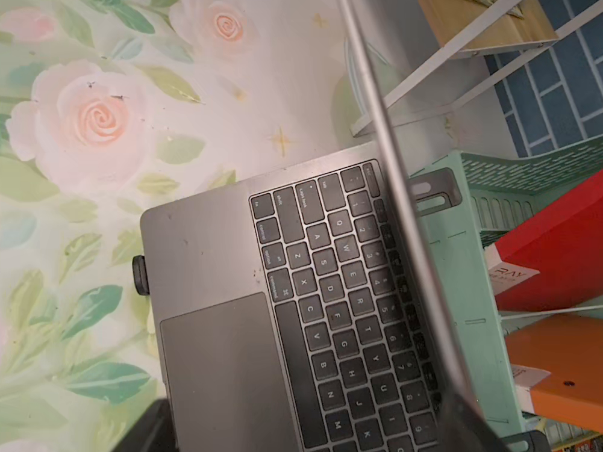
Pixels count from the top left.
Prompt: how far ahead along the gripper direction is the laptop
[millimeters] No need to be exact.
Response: 147 millimetres

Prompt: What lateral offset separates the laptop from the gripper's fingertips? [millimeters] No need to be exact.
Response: 8 millimetres right

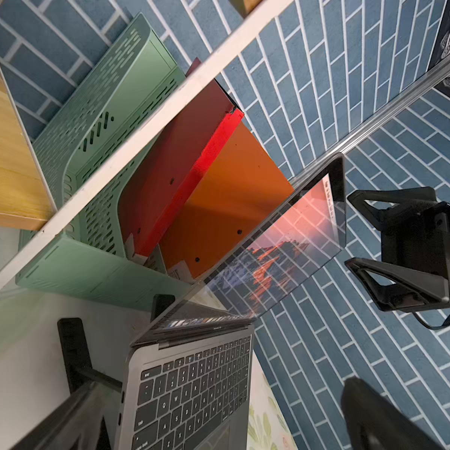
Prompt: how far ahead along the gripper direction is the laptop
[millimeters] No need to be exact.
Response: 89 millimetres

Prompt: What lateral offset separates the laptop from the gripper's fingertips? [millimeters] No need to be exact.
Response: 36 millimetres left

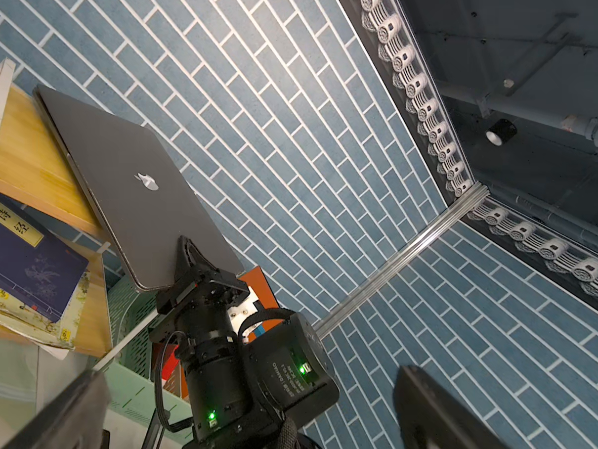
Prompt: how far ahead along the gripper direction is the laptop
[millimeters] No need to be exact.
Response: 280 millimetres

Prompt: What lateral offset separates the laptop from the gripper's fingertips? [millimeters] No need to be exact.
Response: 129 millimetres left

